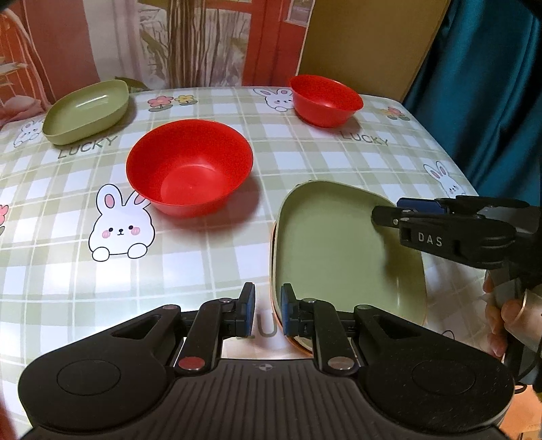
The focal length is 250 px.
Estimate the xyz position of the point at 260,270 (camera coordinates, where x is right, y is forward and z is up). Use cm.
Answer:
(-0.5, 22.0, -3.7)

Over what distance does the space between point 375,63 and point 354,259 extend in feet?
1.59

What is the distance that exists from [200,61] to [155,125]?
7.33 inches

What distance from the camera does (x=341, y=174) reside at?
30.4cm

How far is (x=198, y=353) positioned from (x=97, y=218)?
8.75 inches

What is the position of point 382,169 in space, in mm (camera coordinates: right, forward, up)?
(166, 327, 84)

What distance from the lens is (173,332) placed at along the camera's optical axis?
0.08m

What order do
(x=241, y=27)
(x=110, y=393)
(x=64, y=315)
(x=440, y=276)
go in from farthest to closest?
(x=241, y=27) > (x=440, y=276) > (x=64, y=315) > (x=110, y=393)

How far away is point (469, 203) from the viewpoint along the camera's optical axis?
176mm

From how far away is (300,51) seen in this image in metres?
0.39

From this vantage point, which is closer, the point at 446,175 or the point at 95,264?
the point at 95,264

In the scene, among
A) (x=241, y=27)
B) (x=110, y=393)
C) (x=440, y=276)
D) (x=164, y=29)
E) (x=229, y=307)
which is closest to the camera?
(x=110, y=393)

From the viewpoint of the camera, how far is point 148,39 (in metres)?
0.31

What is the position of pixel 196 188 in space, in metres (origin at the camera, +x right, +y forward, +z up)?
(-0.071, 0.251, 0.041)

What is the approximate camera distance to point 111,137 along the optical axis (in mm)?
283

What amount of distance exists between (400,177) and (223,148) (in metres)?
0.25

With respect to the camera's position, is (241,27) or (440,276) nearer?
(440,276)

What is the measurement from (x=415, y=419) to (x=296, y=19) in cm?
50.7

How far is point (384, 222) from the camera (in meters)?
0.21

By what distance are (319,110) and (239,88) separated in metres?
0.17

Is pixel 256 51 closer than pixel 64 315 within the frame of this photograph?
No

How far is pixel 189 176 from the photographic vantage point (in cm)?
25.8

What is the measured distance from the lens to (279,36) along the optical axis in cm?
36.0
